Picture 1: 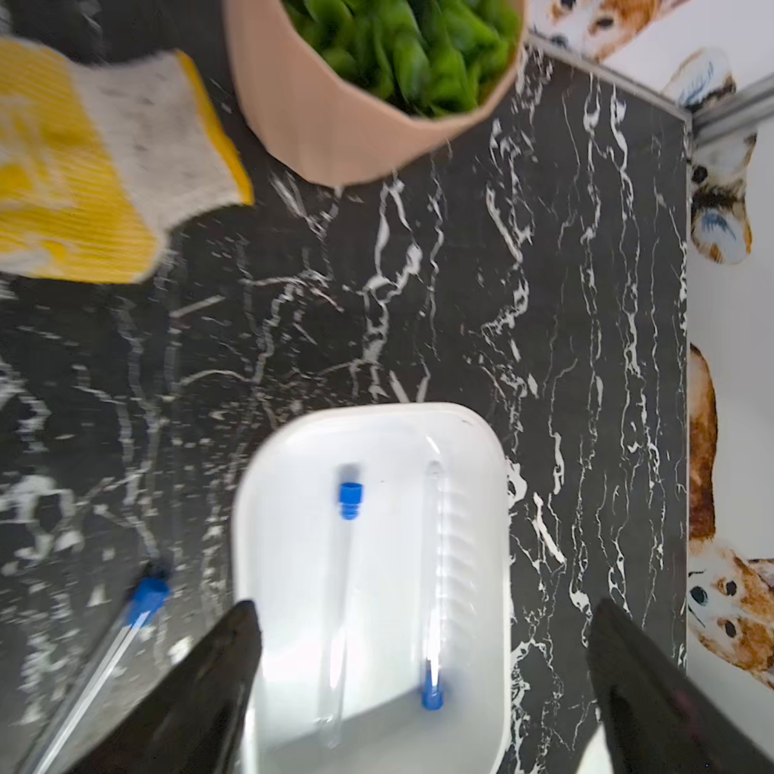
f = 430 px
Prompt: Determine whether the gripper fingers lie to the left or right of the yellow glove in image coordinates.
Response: Right.

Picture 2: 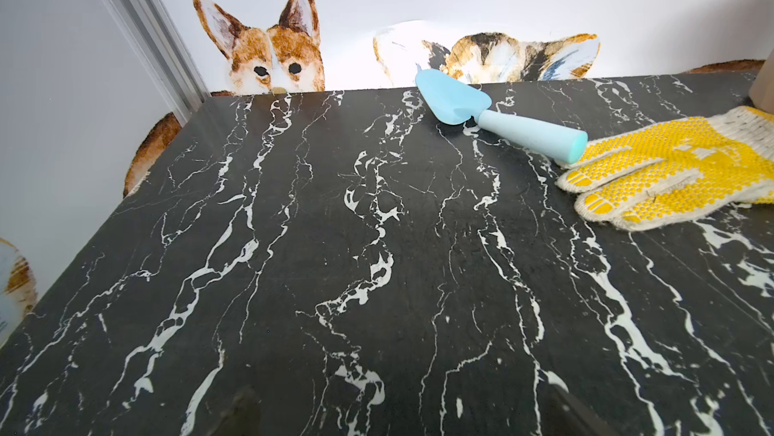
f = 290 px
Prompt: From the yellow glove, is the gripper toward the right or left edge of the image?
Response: Left.

